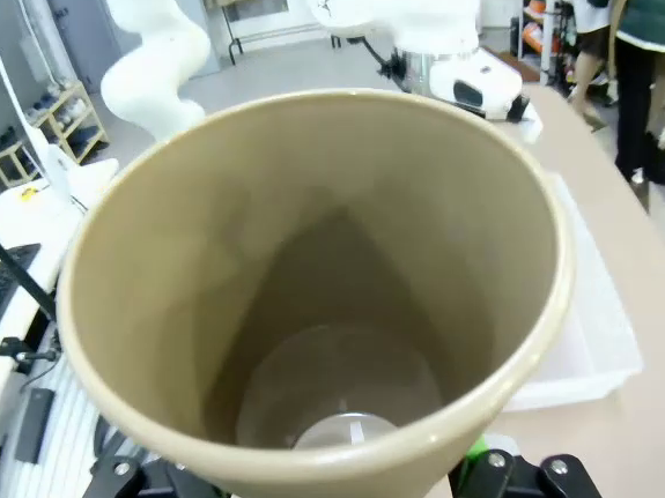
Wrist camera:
The distance from the camera to the basket located at (591, 318) comes out to 413 mm.
distance from the basket located at (591, 318) to the spot at pixel (23, 369) is roughly 958 mm
The camera sees the spot at pixel (21, 418) at a depth of 587 mm.
Between the spot at pixel (526, 425) and the spot at pixel (607, 14), the one that lies farther from the camera is the spot at pixel (607, 14).
From the lens, the spot at pixel (215, 110) is about 2833 mm away.
